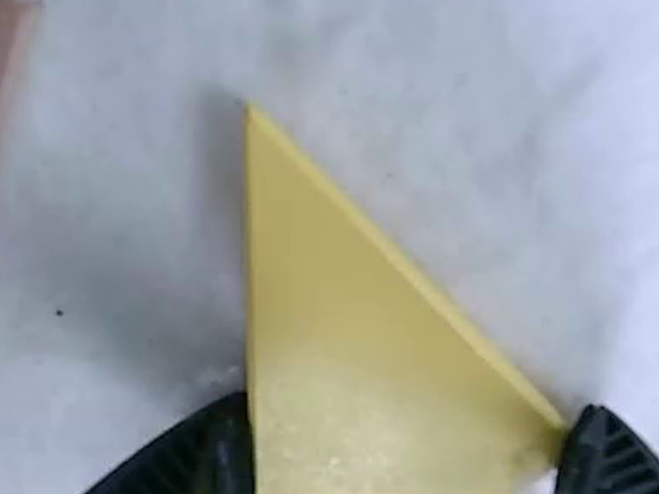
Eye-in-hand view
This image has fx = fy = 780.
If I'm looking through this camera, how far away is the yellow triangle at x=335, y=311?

11.6 cm.

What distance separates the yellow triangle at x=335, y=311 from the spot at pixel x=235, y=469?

2.8 cm.

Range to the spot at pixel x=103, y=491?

9.8 cm.

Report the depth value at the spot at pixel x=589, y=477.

10.6 cm.

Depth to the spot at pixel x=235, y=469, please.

11.6 cm.

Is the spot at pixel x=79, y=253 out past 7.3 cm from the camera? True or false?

True.

